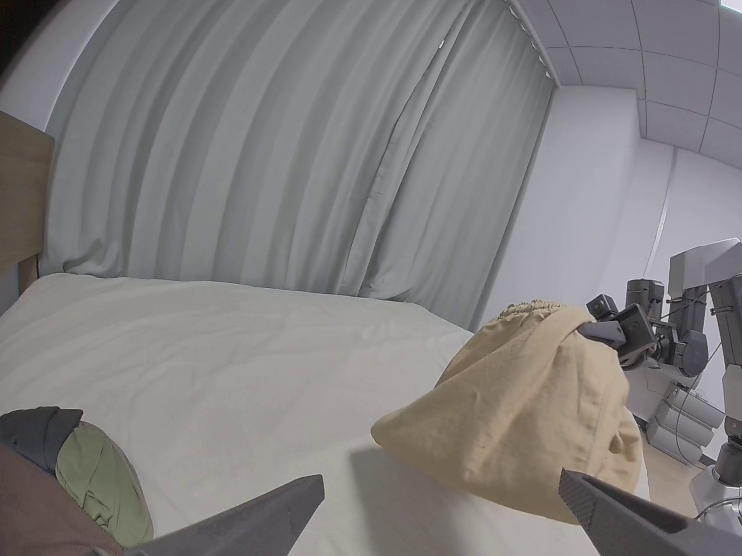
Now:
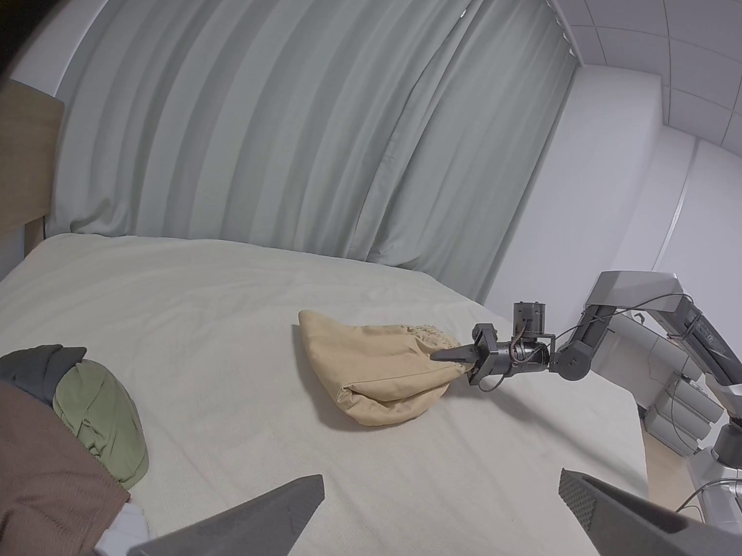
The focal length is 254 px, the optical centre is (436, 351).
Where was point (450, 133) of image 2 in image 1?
[434, 165]
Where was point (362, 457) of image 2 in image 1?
[360, 515]
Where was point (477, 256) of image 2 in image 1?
[468, 283]
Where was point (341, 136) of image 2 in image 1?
[328, 174]
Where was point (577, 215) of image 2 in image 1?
[563, 236]
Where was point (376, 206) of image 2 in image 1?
[365, 241]
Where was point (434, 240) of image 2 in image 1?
[424, 271]
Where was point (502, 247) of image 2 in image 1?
[491, 273]
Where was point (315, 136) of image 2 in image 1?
[302, 175]
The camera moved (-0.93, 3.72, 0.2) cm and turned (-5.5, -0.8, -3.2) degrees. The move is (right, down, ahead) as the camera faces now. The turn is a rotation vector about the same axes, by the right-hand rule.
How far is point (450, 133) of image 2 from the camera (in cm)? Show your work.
In image 1: (434, 165)
Lens distortion: too large to triangulate
Depth ≈ 116.5 cm
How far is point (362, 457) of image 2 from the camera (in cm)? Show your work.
In image 1: (360, 515)
Lens distortion: too large to triangulate
Depth ≈ 26.0 cm
